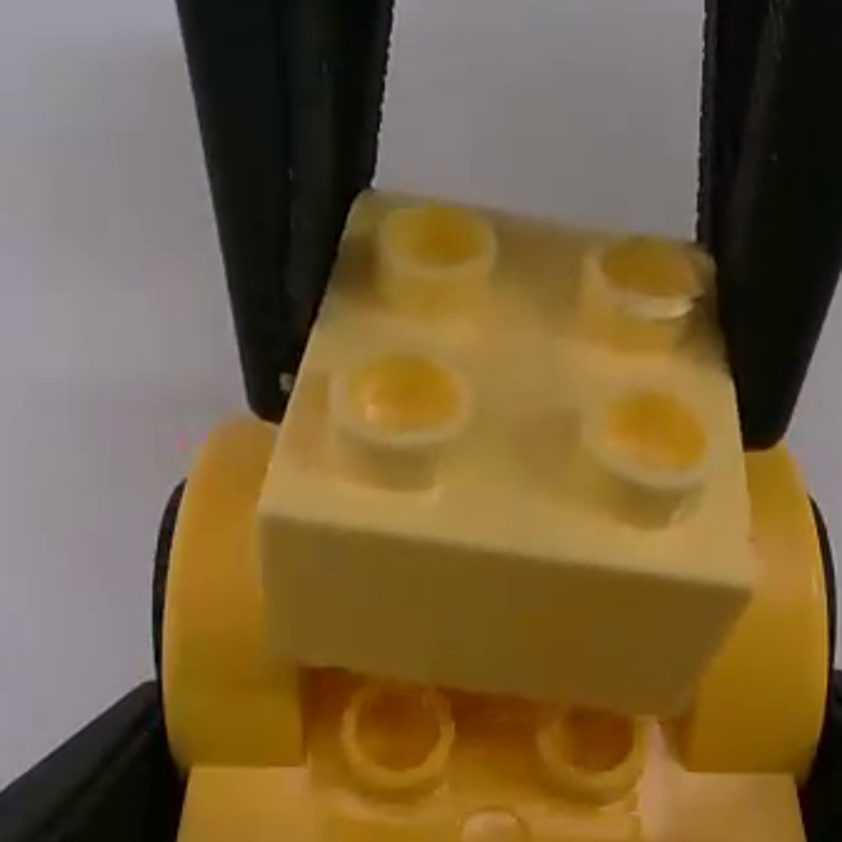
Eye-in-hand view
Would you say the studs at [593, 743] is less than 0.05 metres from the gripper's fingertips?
yes
